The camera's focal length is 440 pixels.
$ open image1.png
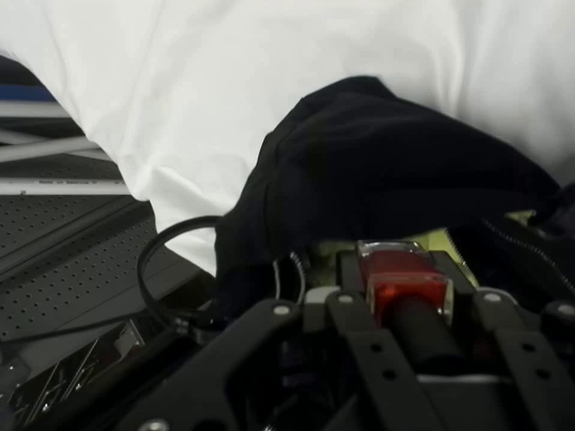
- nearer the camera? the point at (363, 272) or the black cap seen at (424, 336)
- the black cap seen at (424, 336)
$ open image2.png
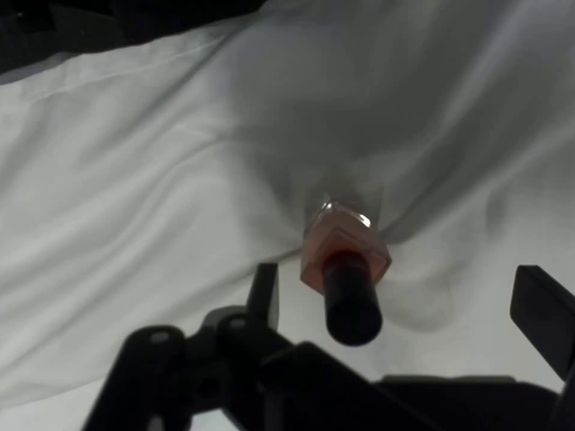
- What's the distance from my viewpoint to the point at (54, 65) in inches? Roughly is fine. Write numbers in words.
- seven inches
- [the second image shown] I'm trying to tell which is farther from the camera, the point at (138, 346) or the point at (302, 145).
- the point at (302, 145)
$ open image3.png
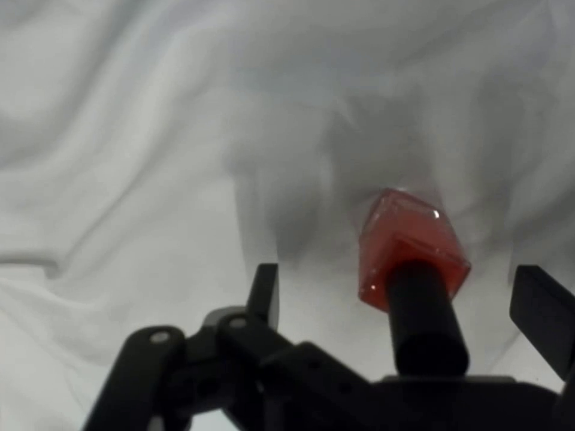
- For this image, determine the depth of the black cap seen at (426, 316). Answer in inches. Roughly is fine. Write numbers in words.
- four inches
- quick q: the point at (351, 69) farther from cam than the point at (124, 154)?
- no
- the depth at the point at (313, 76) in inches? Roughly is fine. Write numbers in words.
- six inches
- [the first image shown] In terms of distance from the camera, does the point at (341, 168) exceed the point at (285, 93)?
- no
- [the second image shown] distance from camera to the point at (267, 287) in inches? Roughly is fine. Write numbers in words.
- five inches
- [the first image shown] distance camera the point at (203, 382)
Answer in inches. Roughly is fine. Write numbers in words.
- four inches
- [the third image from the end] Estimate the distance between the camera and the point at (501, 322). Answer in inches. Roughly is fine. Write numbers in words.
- four inches
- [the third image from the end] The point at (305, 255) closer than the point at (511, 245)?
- yes
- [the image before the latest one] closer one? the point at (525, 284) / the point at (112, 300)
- the point at (525, 284)
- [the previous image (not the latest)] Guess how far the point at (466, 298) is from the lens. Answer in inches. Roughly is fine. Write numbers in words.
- eight inches
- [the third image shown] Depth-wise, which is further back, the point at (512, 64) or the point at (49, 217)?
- the point at (49, 217)
